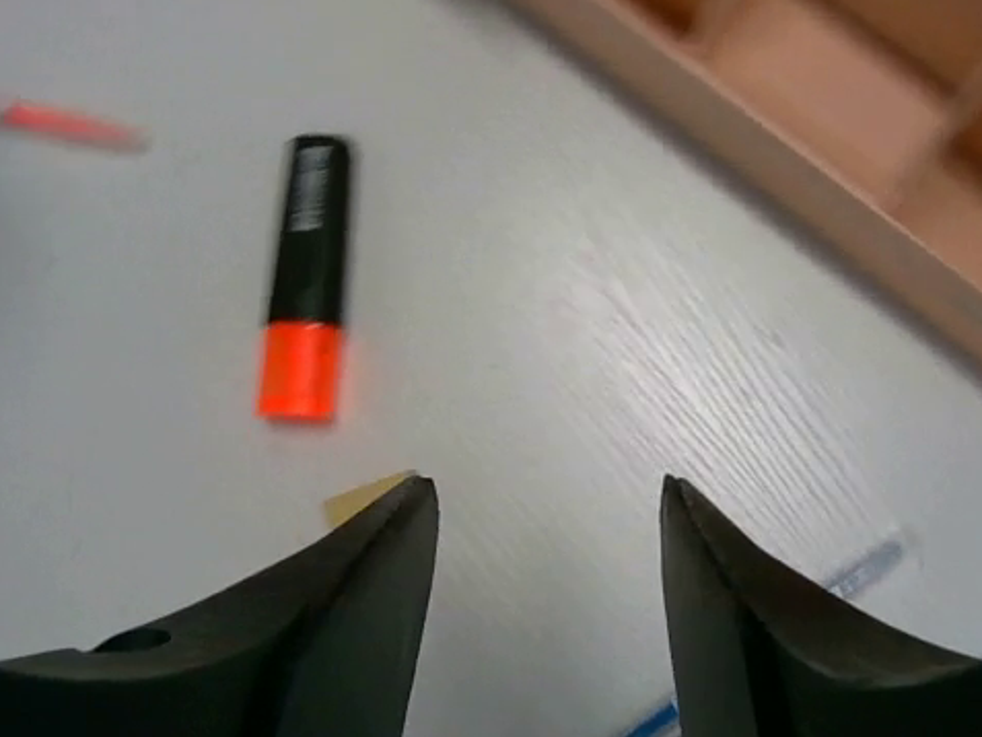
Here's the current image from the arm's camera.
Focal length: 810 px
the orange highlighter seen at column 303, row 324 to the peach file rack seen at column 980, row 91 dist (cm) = 24
